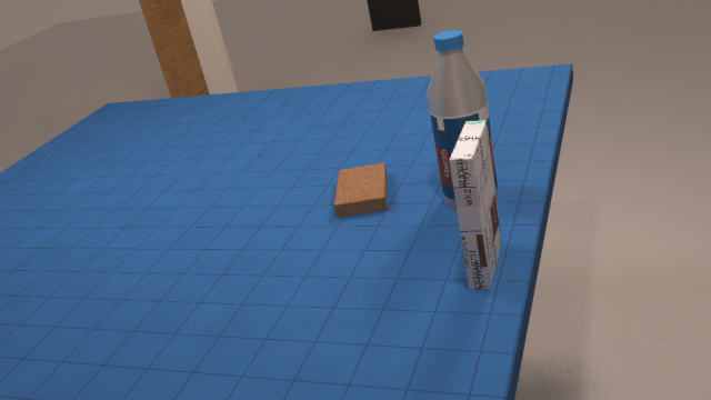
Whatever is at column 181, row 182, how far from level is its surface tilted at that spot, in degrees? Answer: 0
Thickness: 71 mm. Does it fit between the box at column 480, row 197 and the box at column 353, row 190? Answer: yes
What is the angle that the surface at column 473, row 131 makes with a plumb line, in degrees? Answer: 90
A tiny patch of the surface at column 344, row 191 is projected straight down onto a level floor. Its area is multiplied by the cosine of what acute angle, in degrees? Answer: 0
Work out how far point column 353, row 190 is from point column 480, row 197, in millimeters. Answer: 260
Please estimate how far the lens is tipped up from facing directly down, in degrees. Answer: 63
